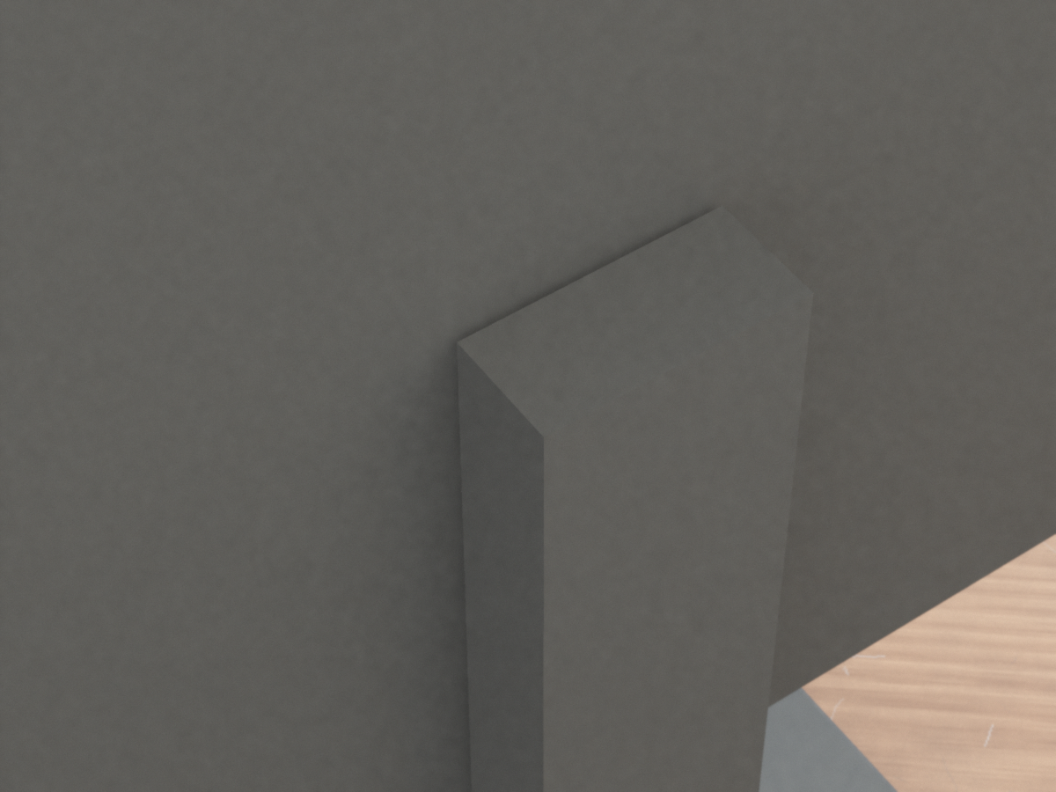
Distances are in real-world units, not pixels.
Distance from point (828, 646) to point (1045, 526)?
about 6.5 cm
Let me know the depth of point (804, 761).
about 72.8 cm
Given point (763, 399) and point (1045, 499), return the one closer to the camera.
point (763, 399)
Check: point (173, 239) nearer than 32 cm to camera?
no
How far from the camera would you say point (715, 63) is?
about 45.7 cm
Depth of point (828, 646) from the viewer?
about 62.2 cm
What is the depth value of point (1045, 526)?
about 64.9 cm
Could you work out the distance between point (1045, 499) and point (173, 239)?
about 29.2 cm
